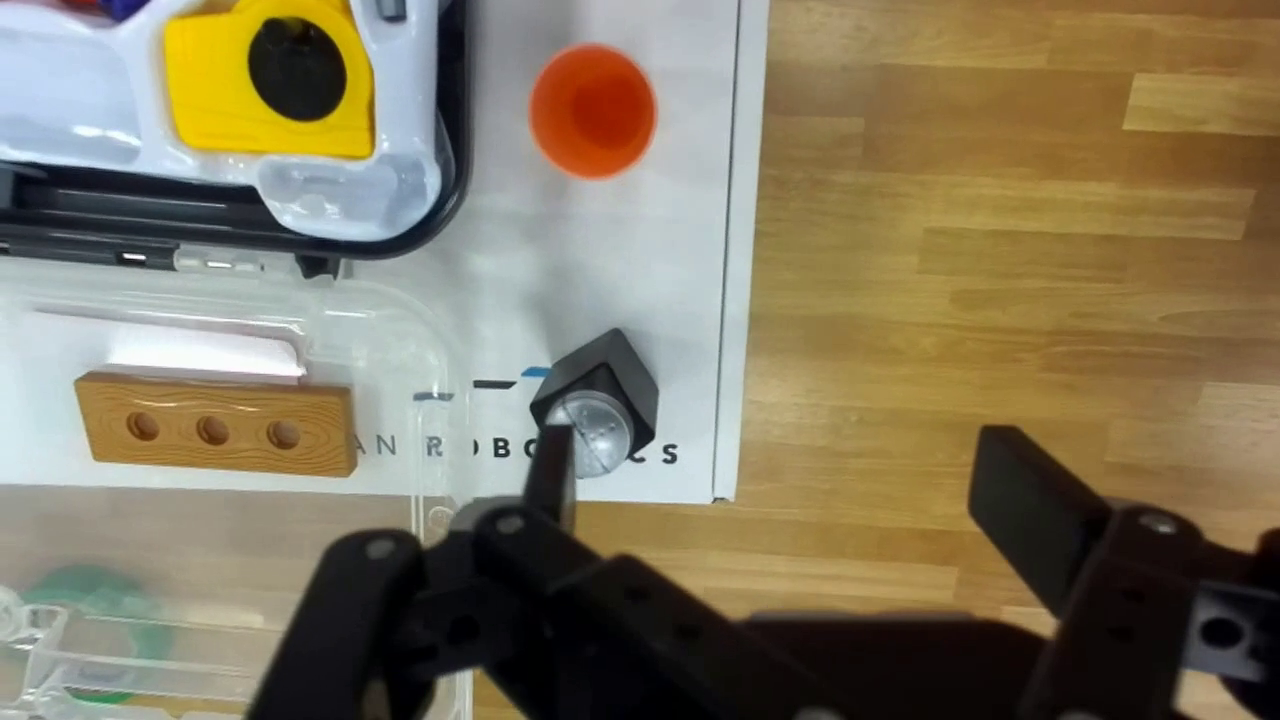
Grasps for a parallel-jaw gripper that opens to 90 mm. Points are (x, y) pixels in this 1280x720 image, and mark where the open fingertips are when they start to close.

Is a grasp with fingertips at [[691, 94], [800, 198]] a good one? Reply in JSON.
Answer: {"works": false, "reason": "misses"}

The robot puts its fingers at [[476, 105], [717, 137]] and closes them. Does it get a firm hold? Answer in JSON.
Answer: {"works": true}

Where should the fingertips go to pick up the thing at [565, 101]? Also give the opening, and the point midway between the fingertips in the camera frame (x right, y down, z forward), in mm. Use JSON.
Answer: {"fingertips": [[547, 190], [650, 40]], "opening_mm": 61, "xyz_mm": [-15, -85, 253]}

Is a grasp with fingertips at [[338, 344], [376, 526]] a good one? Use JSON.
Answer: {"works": false, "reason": "off_balance"}

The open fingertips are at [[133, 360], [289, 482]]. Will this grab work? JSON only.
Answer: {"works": false, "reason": "slips"}

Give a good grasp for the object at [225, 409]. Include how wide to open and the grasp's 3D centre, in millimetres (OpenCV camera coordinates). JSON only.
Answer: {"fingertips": [[214, 356], [229, 486]], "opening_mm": 59, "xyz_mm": [-178, 25, 313]}

